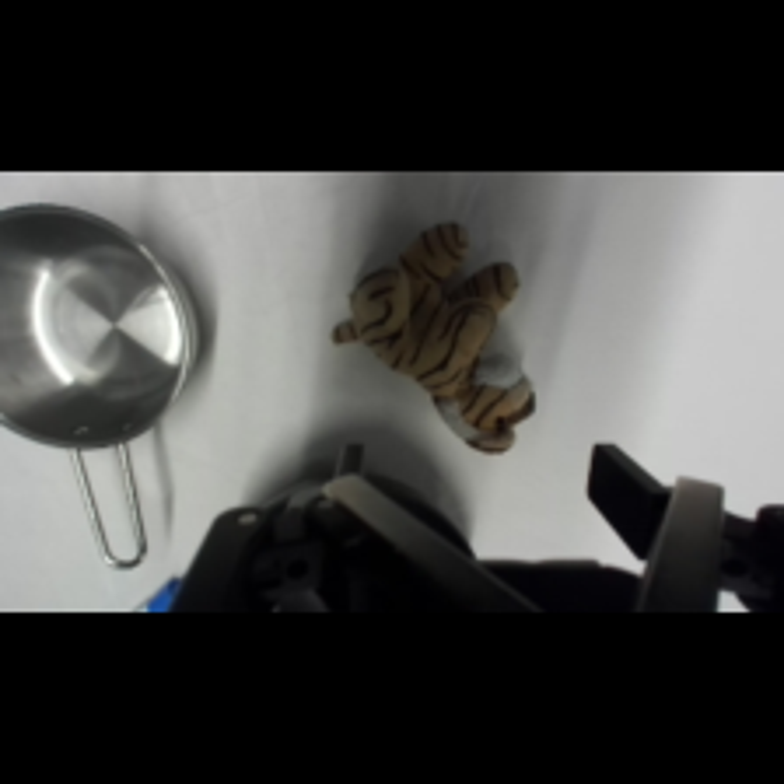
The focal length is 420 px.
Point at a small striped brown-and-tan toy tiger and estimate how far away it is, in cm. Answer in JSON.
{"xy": [439, 334], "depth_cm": 23.3}
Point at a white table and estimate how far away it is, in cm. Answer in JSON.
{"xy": [666, 281], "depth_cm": 29.5}
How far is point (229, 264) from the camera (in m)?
0.28
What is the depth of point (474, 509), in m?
0.33
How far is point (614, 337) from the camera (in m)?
0.30
